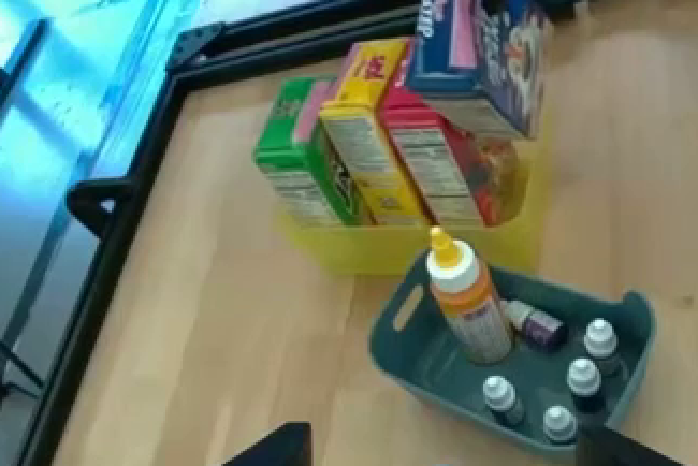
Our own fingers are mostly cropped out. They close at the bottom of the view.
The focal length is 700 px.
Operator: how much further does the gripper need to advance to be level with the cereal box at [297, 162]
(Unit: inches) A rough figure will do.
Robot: 14 inches
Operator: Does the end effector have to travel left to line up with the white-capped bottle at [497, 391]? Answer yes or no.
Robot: No
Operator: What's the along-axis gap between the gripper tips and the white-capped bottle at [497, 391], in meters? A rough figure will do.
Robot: 0.27 meters
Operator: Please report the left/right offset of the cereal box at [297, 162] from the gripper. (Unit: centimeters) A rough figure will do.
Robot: 6 centimeters left
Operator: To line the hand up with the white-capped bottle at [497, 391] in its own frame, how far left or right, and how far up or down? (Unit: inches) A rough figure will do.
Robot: 2 inches right and 4 inches down
